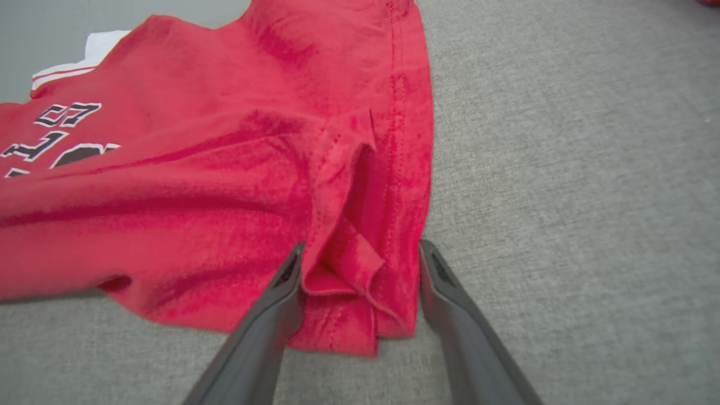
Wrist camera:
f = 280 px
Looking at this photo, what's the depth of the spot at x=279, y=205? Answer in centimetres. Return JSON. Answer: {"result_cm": 10.8}
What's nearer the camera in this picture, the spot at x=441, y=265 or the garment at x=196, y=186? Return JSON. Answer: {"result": "spot at x=441, y=265"}
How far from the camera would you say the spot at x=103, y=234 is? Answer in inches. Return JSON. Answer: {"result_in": 4.7}
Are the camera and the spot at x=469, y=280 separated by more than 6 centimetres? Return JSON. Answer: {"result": true}
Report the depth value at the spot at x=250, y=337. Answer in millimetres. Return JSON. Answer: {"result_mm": 69}
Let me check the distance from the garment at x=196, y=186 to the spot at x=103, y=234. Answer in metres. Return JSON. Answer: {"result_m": 0.051}
